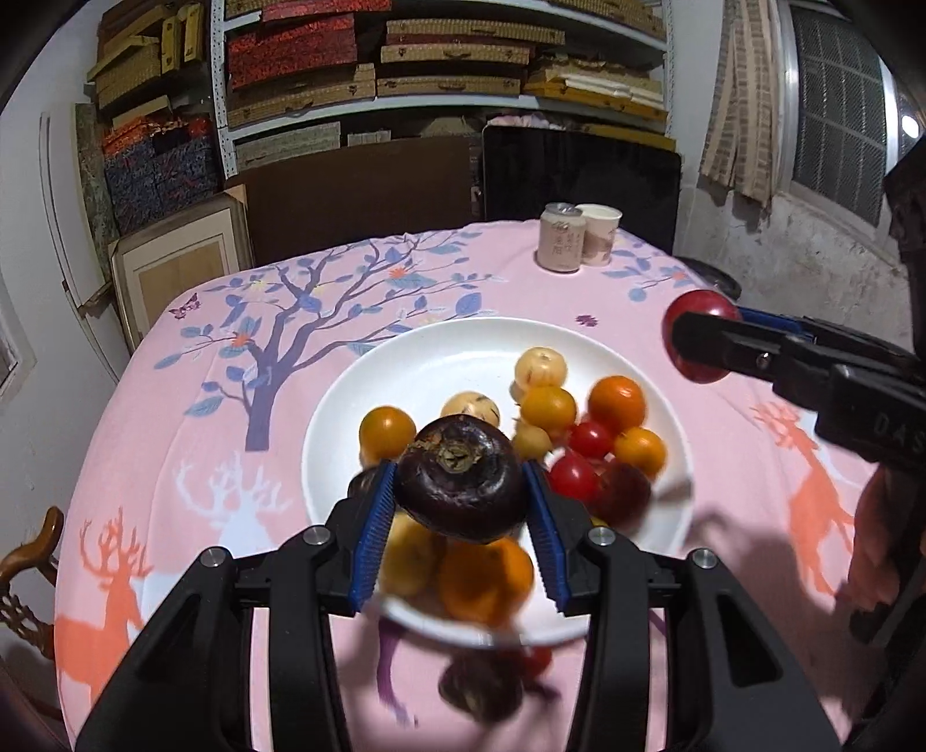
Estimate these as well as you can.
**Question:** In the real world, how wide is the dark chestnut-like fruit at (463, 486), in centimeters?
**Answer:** About 4.5 cm.

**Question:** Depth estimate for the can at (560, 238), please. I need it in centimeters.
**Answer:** About 44.4 cm.

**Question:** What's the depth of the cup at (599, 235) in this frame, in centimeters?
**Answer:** About 46.3 cm.

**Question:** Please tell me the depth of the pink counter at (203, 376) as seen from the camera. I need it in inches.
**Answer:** About 12.4 in.

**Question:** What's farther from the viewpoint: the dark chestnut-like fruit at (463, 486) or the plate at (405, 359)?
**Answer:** The plate.

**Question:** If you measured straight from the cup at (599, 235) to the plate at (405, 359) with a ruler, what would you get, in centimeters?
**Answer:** About 36.2 cm.

